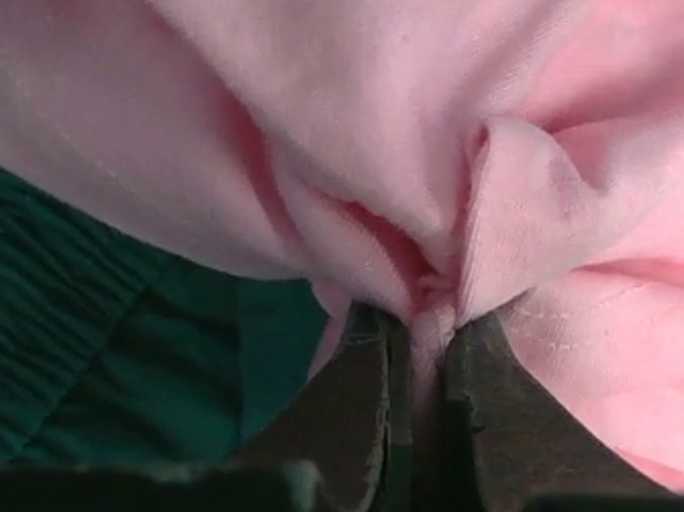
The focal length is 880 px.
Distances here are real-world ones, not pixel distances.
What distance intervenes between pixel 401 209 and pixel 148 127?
4.6cm

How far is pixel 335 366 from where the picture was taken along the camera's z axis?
10.5 cm

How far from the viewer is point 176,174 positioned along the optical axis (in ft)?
0.460

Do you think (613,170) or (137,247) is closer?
(613,170)

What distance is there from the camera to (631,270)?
151 millimetres

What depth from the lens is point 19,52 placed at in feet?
0.502

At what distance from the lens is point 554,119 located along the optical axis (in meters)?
0.139

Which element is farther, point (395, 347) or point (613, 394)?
point (613, 394)

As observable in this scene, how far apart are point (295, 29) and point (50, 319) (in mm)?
91

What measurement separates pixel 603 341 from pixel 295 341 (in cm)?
6.2

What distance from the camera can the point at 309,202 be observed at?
128 millimetres

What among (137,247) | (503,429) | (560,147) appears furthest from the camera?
(137,247)

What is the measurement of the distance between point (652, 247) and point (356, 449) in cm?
8.5

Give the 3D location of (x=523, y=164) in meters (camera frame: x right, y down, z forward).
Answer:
(0.025, -0.013, 0.119)

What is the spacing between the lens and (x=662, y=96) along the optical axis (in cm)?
14.4

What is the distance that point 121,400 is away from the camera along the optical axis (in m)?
0.189

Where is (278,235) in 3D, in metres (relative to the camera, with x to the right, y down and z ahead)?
(-0.009, -0.003, 0.133)

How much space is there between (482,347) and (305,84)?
0.150 ft

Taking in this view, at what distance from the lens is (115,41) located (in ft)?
0.476

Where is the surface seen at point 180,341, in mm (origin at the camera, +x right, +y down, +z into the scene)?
(-34, 18, 196)

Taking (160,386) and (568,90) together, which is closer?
(568,90)

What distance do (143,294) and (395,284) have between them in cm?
9.2

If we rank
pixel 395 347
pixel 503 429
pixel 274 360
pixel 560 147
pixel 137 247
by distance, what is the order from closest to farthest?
pixel 503 429
pixel 395 347
pixel 560 147
pixel 274 360
pixel 137 247
